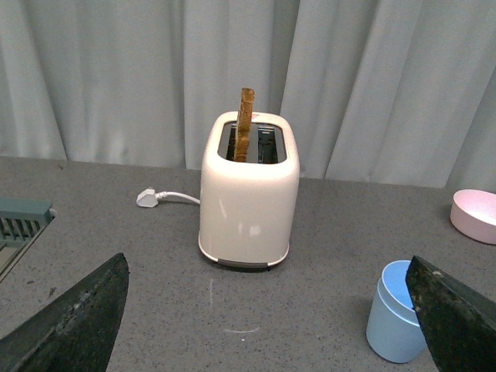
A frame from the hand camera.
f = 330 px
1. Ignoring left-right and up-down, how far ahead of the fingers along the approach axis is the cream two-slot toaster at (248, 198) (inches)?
11.4 inches more.
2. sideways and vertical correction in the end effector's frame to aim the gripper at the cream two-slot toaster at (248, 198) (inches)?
It's 0.3 inches right and 5.3 inches down in the gripper's frame.
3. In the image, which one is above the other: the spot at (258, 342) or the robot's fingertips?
In the image, the robot's fingertips are above the spot at (258, 342).
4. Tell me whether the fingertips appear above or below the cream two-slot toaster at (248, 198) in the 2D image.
In the 2D image, the fingertips are below the cream two-slot toaster at (248, 198).
